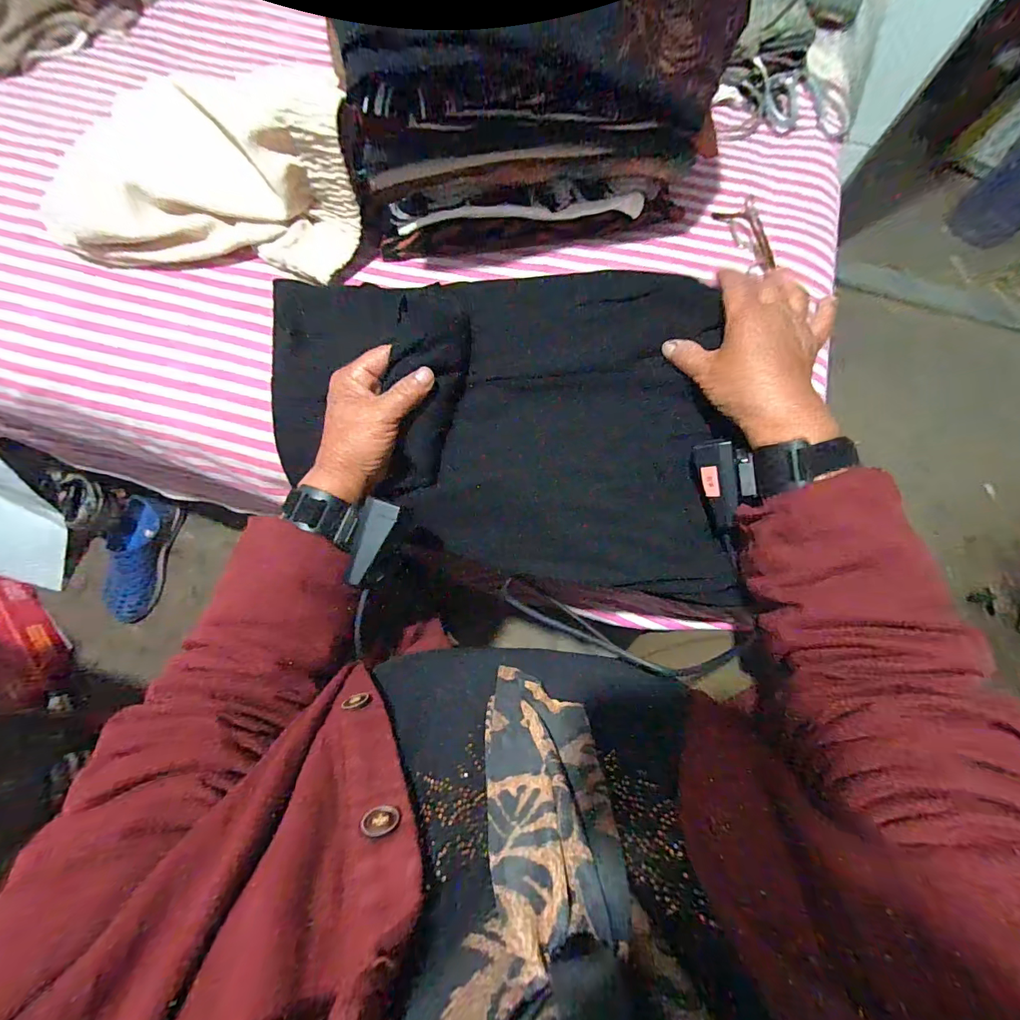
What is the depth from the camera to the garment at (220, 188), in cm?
38.8
